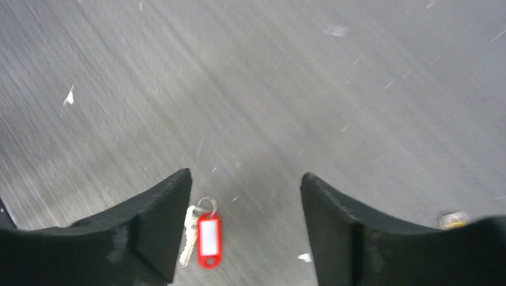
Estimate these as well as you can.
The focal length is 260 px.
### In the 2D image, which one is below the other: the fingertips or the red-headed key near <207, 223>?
the red-headed key near <207, 223>

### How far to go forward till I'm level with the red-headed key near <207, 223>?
0.014 m

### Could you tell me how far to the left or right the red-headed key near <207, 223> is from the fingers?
0.035 m to the left

